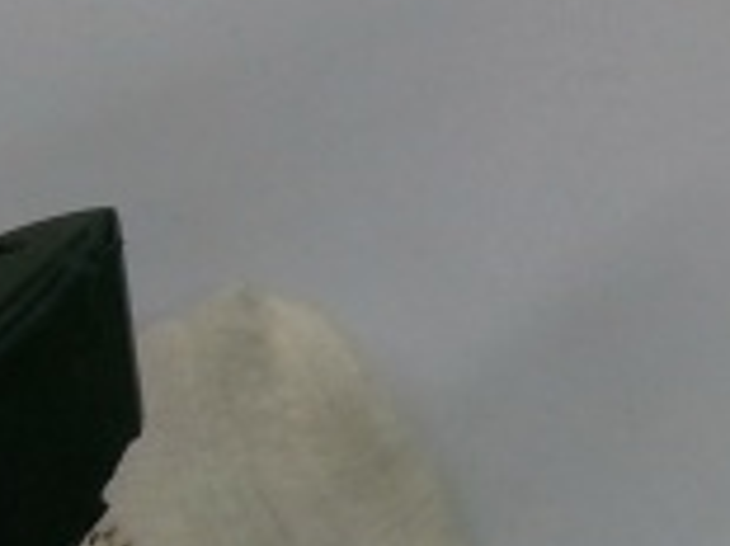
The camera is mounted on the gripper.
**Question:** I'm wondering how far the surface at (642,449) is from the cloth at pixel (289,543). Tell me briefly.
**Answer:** It's about 5.3 cm.

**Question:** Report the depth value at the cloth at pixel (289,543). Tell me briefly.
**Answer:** 14.7 cm from the camera.

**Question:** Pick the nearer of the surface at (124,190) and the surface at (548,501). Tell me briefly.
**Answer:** The closer one is the surface at (548,501).

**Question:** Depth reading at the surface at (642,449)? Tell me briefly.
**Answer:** The camera is 15.3 cm from the surface at (642,449).

